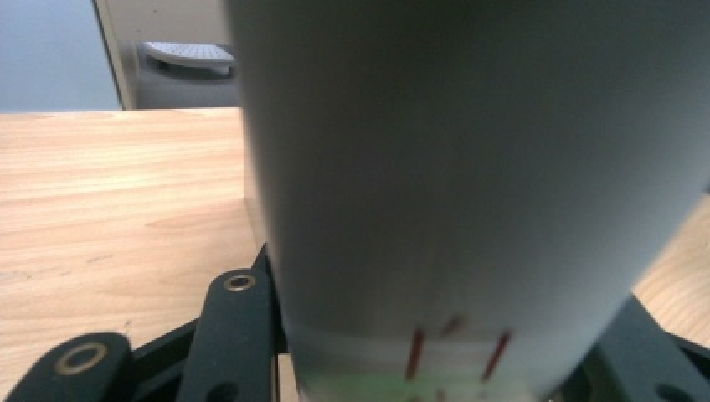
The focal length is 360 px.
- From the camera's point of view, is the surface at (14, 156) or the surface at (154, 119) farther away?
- the surface at (154, 119)
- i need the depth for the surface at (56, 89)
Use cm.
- 116.3 cm
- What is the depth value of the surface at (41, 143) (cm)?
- 31.5 cm
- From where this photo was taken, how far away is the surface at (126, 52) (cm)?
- 134.1 cm
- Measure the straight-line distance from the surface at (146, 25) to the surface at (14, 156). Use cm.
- 111.8 cm
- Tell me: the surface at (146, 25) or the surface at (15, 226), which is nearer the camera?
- the surface at (15, 226)
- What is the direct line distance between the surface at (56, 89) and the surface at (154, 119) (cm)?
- 112.8 cm
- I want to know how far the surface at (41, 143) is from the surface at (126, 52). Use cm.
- 128.0 cm
